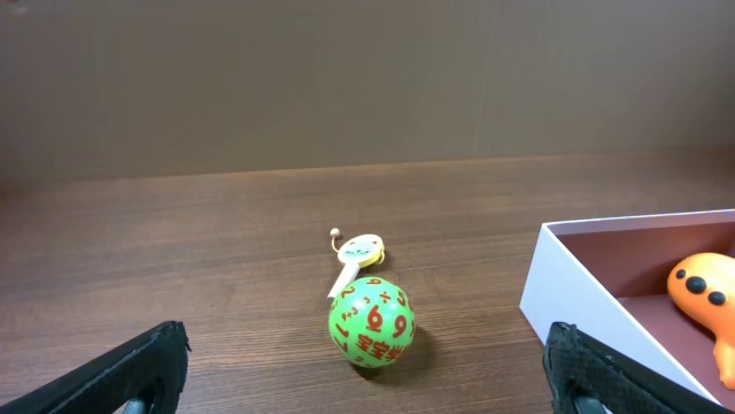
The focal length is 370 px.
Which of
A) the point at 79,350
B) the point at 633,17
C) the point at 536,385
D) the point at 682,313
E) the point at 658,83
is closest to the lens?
the point at 536,385

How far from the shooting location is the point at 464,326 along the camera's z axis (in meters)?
0.325

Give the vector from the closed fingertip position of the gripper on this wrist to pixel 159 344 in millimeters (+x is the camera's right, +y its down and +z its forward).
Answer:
(-46, -3, -13)

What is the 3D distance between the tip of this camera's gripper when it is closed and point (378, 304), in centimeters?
16.9

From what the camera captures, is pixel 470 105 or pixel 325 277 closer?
pixel 325 277

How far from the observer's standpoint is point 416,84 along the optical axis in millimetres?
579

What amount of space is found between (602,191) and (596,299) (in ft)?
1.224

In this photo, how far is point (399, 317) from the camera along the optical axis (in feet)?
0.855

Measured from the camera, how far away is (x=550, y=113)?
63.1cm

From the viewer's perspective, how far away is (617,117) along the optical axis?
650 mm

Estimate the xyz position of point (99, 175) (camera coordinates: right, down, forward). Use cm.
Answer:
(-43.1, -5.3, 59.1)

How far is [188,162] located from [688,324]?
65.5 centimetres

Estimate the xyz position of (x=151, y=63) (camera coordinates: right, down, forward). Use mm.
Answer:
(-306, -203, 519)

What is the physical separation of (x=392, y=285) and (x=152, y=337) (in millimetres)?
209

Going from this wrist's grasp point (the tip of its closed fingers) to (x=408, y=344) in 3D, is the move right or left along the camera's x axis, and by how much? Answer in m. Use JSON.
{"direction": "right", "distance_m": 0.030}

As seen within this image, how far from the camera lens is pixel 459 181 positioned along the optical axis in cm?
57.7

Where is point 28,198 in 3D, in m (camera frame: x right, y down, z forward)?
(-0.501, -0.015, 0.542)

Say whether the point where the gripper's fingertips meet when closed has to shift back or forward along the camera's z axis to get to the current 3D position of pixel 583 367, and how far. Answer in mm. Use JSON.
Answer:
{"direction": "back", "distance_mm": 17}

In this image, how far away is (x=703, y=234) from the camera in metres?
0.323

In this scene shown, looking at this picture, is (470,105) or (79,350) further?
(470,105)

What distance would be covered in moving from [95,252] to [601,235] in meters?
0.521

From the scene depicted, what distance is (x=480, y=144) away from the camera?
25.34 inches

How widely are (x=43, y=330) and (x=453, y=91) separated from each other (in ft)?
1.896

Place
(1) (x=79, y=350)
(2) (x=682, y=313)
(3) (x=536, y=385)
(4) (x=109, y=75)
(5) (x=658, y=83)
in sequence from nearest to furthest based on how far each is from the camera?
(3) (x=536, y=385) → (1) (x=79, y=350) → (2) (x=682, y=313) → (4) (x=109, y=75) → (5) (x=658, y=83)

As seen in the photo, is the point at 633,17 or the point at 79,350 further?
the point at 633,17

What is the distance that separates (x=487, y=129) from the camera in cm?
63.1

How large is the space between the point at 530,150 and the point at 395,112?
25.8cm
